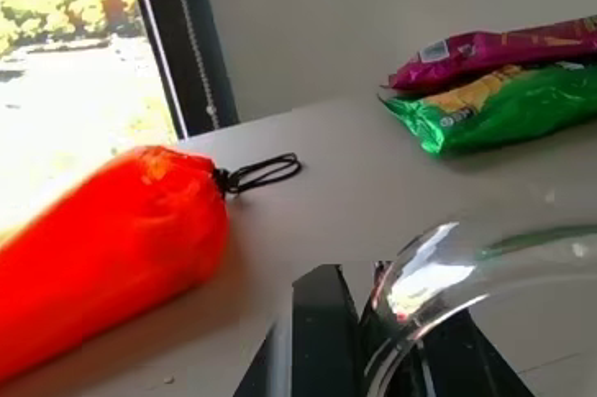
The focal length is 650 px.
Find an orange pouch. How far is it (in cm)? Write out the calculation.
Position in the image: (130, 238)
Edge pixels: (62, 197), (124, 320)
Apparent size = sqrt((124 - 62)**2 + (320 - 197)**2) = 138 px
Real size ~ 6.8 cm
Distance from the camera = focal length * real size / apparent size = 650 * 6.8 / 138 = 32.0 cm
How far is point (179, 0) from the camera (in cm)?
76.8
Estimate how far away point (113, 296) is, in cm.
30.3
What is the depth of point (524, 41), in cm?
49.5
